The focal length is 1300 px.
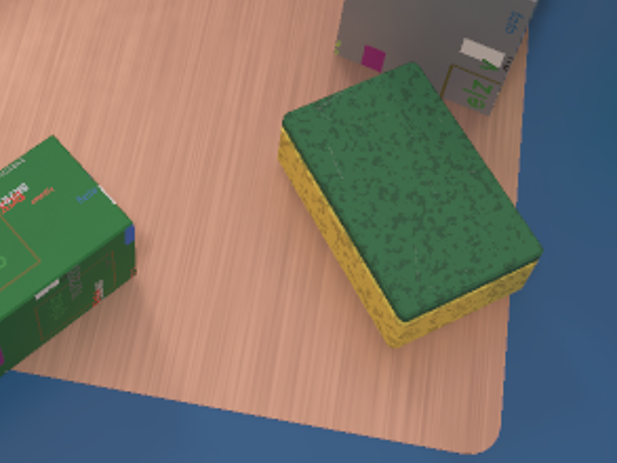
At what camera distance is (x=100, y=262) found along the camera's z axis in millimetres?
425

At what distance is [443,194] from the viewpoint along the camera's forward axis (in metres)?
0.45

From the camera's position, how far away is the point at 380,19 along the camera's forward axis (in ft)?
1.57

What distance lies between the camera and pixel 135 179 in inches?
18.71

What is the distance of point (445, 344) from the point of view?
458mm

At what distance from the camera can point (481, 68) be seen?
47.7 centimetres
